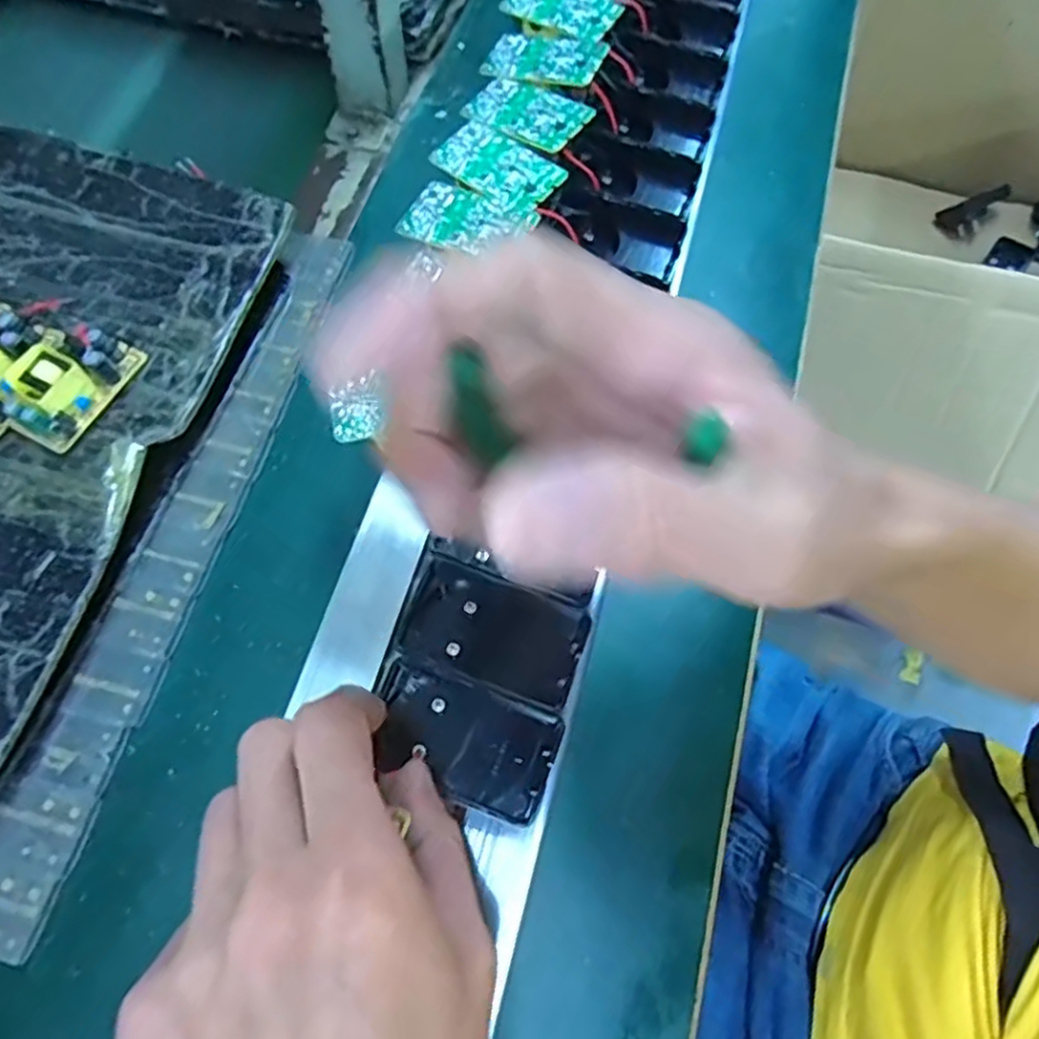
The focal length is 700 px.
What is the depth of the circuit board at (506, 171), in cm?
35.1
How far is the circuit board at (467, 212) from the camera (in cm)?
33.9
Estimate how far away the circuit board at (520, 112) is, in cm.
36.4
